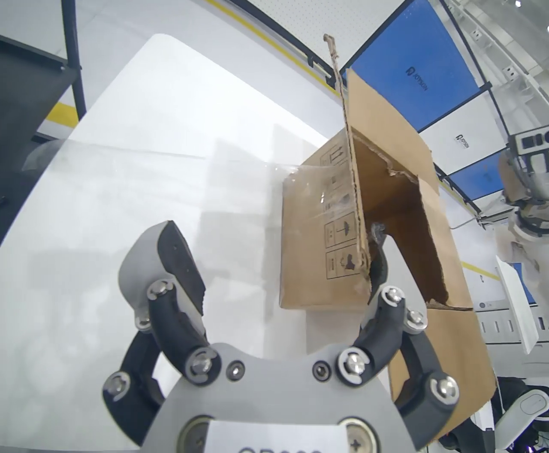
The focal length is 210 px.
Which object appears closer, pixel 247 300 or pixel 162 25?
pixel 247 300

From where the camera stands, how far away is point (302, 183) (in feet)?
1.129

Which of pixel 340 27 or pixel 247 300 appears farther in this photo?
pixel 340 27

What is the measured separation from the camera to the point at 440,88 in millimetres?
2154

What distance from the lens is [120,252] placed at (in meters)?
0.227

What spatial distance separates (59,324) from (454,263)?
534 millimetres

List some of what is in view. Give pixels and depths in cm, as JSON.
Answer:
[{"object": "box", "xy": [321, 241], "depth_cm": 26.8}]

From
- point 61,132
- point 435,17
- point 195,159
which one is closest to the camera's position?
point 195,159

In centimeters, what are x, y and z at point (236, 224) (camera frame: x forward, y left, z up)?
(32.2, 6.6, 0.3)

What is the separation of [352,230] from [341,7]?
2372 mm

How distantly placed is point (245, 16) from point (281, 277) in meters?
2.455

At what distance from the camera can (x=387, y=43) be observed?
1819 millimetres

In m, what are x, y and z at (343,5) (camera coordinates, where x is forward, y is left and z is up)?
(1.595, -0.542, 1.879)

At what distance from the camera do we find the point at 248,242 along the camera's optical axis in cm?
32.4

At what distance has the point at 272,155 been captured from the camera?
41.7 centimetres

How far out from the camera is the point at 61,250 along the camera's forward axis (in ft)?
0.646

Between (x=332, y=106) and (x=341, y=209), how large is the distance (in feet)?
7.129

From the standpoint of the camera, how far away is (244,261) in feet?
1.013
